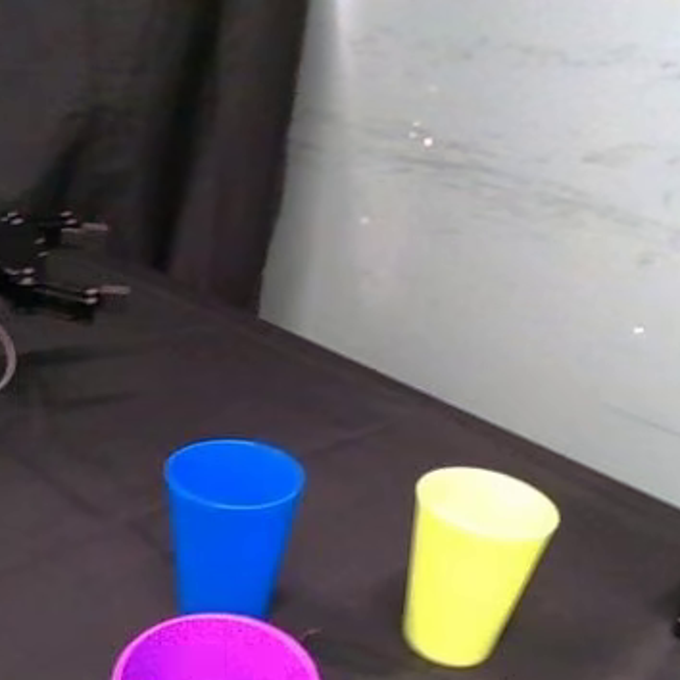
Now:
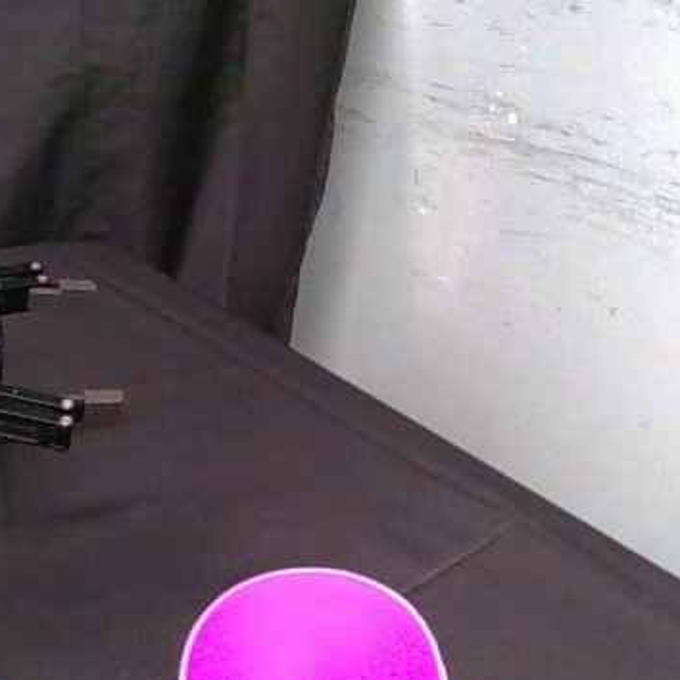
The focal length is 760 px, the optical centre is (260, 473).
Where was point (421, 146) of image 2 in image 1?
[361, 168]
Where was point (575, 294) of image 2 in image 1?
[483, 276]
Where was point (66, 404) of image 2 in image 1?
[90, 292]
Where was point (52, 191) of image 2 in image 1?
[63, 205]
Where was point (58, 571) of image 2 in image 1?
[80, 428]
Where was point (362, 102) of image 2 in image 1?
[313, 137]
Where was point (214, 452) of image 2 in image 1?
[193, 371]
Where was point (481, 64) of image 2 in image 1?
[402, 101]
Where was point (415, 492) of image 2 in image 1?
[344, 395]
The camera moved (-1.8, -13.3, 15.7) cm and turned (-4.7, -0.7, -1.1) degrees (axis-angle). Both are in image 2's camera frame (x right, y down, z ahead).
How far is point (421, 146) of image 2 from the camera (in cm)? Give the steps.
In image 1: (361, 168)
Lens distortion: small
With the camera's turn undone = (361, 168) rotated by (4.7, 0.7, 1.1) degrees = (381, 95)
Shift in y = 95 - 146 = -51 px
Pixels from centre = 95 - 473 = -378 px
Depth = (focal length · move down - pixels from centre · move ahead) / shift = (760 · (-13.3) - (-378) · 15.7) / (-51) = (-10108 - (-5934.6)) / (-51) = -4173.4 / (-51) = 81.8 cm
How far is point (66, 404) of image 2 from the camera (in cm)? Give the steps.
In image 1: (90, 292)
Lens distortion: small
With the camera's turn undone = (90, 292) rotated by (4.7, 0.7, 1.1) degrees = (100, 222)
Shift in y = 222 - 404 = -182 px
Pixels from centre = 222 - 473 = -251 px
Depth = (focal length · move down - pixels from centre · move ahead) / shift = (760 · (-13.3) - (-251) · 15.7) / (-182) = (-10108 - (-3940.7)) / (-182) = -6167.3 / (-182) = 33.9 cm
